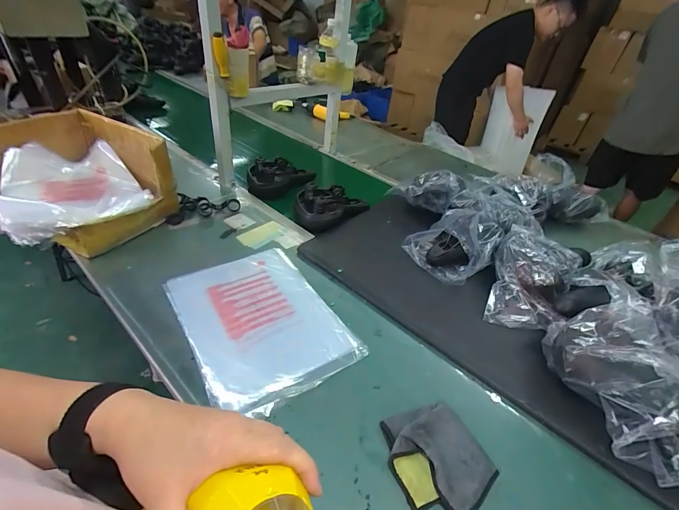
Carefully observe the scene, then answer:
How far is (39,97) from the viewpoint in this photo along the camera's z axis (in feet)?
4.55

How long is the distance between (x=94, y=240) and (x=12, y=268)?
4.092 ft

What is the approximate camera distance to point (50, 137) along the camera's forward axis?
3.476 ft

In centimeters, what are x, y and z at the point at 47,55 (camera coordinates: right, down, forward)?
(-112.4, -76.6, 130.3)

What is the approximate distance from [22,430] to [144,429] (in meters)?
0.10

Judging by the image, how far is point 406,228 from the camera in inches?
42.71

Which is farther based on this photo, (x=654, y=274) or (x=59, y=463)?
(x=654, y=274)

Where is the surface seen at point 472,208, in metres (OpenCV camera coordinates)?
(0.418, -0.146, 1.059)

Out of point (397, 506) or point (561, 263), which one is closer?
point (397, 506)

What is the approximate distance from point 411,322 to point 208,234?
0.63 m

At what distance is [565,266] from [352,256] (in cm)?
54.8

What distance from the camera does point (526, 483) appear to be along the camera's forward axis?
55.9cm

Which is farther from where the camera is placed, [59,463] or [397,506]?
[397,506]

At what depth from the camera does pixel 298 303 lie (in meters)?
0.82

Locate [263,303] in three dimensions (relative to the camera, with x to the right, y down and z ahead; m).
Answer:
(-0.182, 0.116, 0.810)

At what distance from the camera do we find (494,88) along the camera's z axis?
2.31m

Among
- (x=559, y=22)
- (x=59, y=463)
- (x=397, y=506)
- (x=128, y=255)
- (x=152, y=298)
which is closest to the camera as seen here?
(x=59, y=463)

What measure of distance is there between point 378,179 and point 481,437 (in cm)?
107.4

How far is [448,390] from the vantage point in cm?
68.4

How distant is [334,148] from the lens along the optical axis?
4.790ft

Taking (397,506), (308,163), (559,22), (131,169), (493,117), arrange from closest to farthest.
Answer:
(397,506)
(131,169)
(308,163)
(559,22)
(493,117)

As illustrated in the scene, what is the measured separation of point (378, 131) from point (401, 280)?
3.645 feet

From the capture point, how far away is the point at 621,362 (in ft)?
1.97
